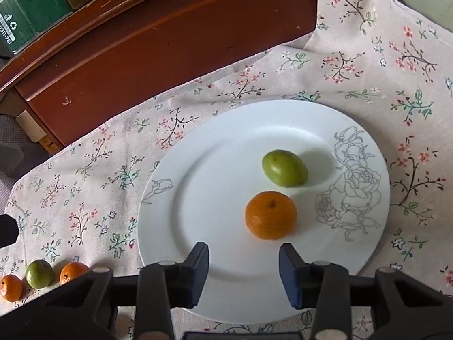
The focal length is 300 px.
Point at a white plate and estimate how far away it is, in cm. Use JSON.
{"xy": [197, 194], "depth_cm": 25.8}
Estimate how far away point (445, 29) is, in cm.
15.6
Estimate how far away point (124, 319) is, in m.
0.208
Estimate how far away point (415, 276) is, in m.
0.160
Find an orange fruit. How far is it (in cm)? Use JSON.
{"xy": [271, 213], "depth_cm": 19.6}
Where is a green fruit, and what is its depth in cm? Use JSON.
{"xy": [285, 168], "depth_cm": 22.5}
